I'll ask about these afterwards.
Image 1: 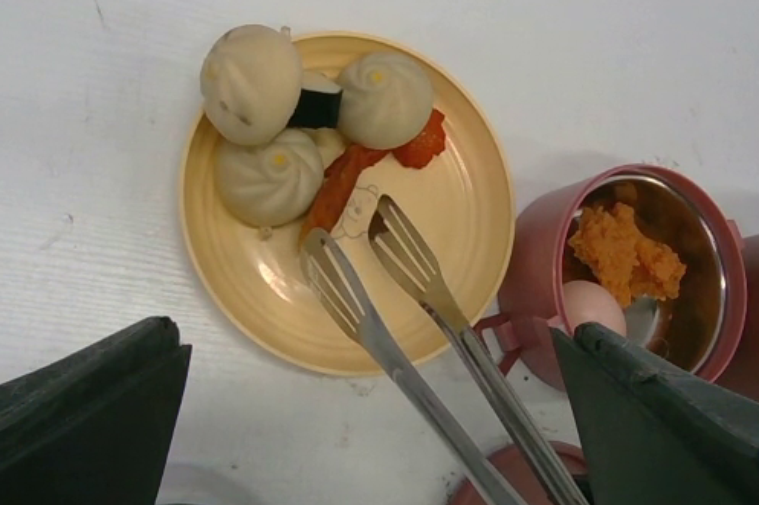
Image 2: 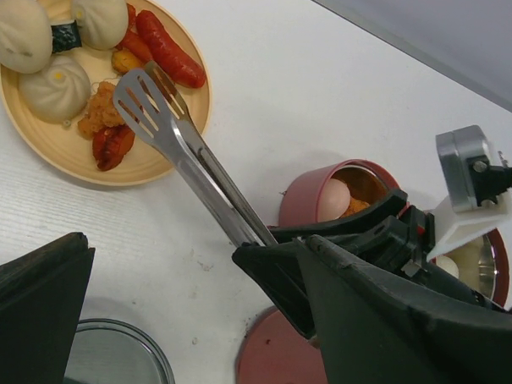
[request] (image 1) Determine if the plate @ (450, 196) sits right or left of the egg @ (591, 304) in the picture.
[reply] left
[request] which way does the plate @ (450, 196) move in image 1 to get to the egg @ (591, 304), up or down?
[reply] down
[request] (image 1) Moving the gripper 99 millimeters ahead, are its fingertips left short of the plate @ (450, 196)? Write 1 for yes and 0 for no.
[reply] 1
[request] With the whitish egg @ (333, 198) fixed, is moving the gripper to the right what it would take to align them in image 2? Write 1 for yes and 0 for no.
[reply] 1
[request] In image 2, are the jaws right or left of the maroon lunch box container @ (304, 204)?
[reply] left
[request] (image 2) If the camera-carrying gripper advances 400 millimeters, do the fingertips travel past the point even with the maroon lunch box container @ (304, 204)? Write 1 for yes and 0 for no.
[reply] 1
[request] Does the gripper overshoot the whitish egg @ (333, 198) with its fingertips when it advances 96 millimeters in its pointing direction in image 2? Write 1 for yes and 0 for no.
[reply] 0
